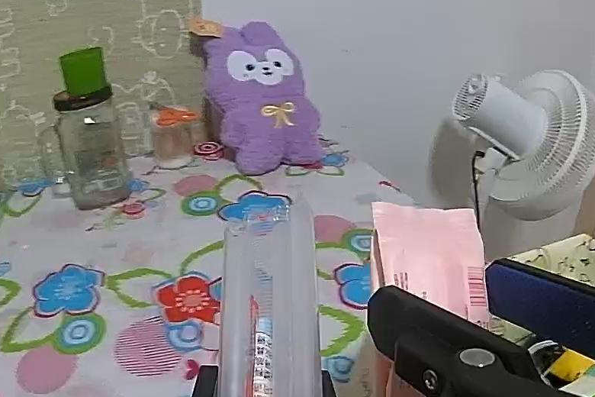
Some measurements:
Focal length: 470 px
- To put the pink packet located at column 426, row 251 at the image centre by turning the camera, should the camera turn right or left?
- right
- If the camera may only move in a straight line, which of the purple plush toy located at column 252, row 82 or the pink packet located at column 426, row 251 is the shorter trip to bump?
- the pink packet
- If the purple plush toy located at column 252, row 82 were packed so it is in the same image column as the pink packet located at column 426, row 251, would that mean pushing it left?
- no
- In a horizontally flipped copy of this photo, is the purple plush toy located at column 252, row 82 to the right or left of the white fan located at column 544, row 127?
- right
- If the white fan located at column 544, row 127 were pushed directly toward the centre of the photo, which way would it move in the image, right or left?
- left
- By the rule that equal-sized things look smaller with distance, which of two equal-sized objects at these positions would seem smallest, the pink packet located at column 426, row 251 or the purple plush toy located at column 252, row 82?
- the purple plush toy
